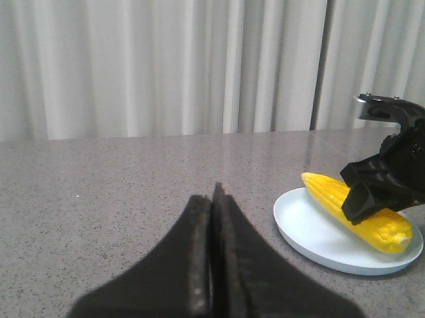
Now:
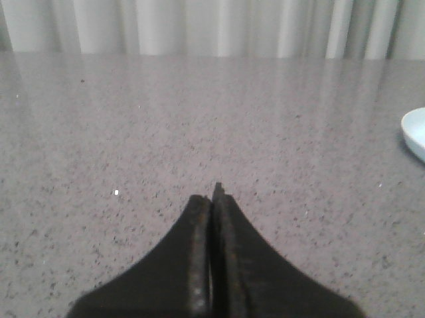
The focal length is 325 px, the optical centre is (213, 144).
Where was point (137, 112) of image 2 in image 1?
[49, 219]
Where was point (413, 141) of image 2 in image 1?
[280, 227]
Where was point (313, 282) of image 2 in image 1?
on the gripper
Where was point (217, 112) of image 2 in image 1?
[127, 209]
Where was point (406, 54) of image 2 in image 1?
[284, 127]
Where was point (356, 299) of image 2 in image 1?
out of view
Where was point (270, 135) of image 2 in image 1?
hidden
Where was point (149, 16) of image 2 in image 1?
[56, 106]
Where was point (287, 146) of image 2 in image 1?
hidden
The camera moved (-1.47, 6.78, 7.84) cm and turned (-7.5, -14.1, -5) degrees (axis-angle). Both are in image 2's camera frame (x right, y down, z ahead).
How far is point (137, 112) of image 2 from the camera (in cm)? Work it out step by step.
Same point in image 1: (49, 219)
Lens distortion: small
Without the rotation = (49, 219) rotated by (7.5, 14.1, 5) degrees = (138, 161)
Shift in y = 161 - 112 = 49 px
Pixels from centre = 161 - 144 = 17 px
Depth = (focal length × move down - pixels from centre × move ahead) / shift = (325 × 6.78 - 17 × 7.84) / 49 = (2203.5 - 133.28) / 49 = 2070.22 / 49 = 42.2 cm
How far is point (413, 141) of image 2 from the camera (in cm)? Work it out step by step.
Same point in image 1: (280, 227)
Lens distortion: small
Without the rotation = (280, 227) rotated by (7.5, 14.1, 5) degrees = (360, 197)
Shift in y = 197 - 141 = 56 px
Pixels from centre = 197 - 144 = 53 px
Depth = (focal length × move down - pixels from centre × move ahead) / shift = (325 × 6.78 - 53 × 7.84) / 56 = (2203.5 - 415.52) / 56 = 1787.98 / 56 = 31.9 cm
